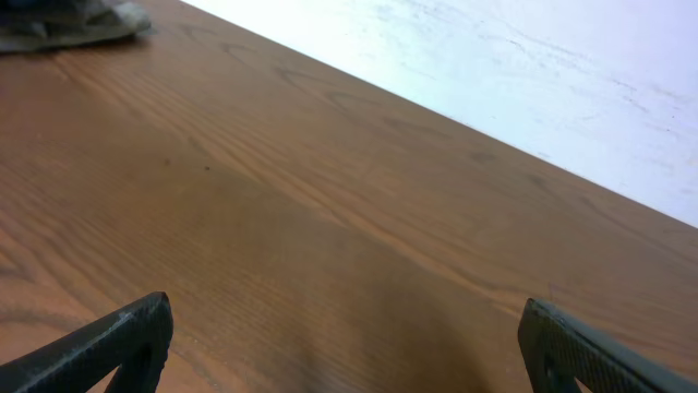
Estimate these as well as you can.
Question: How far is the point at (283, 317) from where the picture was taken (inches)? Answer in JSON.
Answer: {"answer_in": 10.1}

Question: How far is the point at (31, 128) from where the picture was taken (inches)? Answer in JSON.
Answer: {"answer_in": 13.0}

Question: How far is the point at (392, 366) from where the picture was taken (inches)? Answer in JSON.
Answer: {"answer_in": 9.8}

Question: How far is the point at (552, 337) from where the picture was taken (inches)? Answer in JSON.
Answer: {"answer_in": 3.2}

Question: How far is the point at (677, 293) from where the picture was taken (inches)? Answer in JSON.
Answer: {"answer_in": 15.6}

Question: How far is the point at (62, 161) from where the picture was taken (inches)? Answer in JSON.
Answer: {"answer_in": 12.3}

